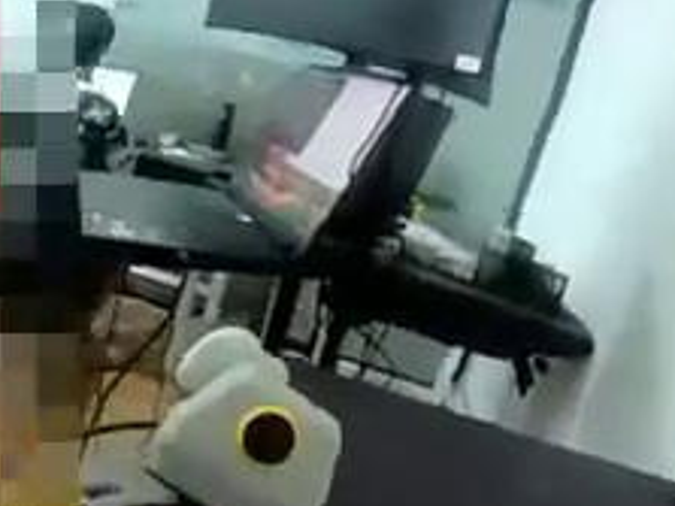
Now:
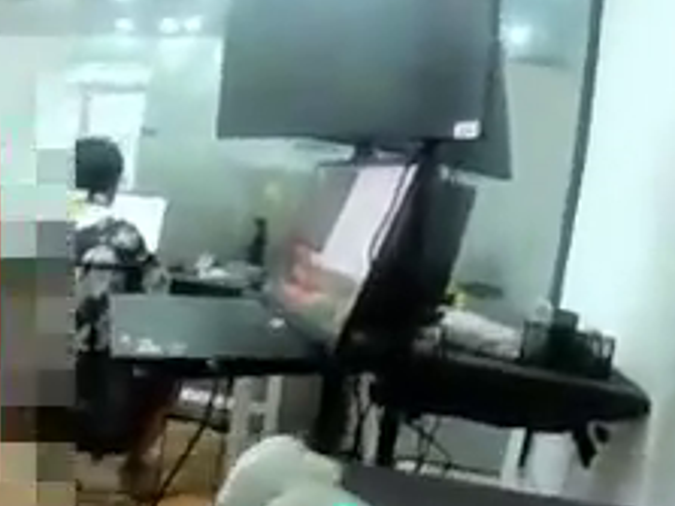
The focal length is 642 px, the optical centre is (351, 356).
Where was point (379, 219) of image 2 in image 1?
[364, 135]
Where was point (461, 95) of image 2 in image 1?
[470, 29]
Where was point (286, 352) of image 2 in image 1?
[253, 251]
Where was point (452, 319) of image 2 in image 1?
[412, 231]
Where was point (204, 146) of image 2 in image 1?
[187, 30]
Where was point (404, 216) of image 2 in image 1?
[388, 134]
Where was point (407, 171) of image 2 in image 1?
[398, 90]
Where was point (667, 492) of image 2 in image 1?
[597, 430]
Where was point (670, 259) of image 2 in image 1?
[634, 210]
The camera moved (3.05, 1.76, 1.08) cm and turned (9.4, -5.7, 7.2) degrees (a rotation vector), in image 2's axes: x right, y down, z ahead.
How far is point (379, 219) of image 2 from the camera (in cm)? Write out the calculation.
Match in image 1: (364, 135)
Lens distortion: too large to triangulate
Depth by eye ~ 74.1 cm
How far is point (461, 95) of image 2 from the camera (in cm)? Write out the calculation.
Match in image 1: (470, 29)
Lens distortion: too large to triangulate
Depth by eye ~ 59.5 cm
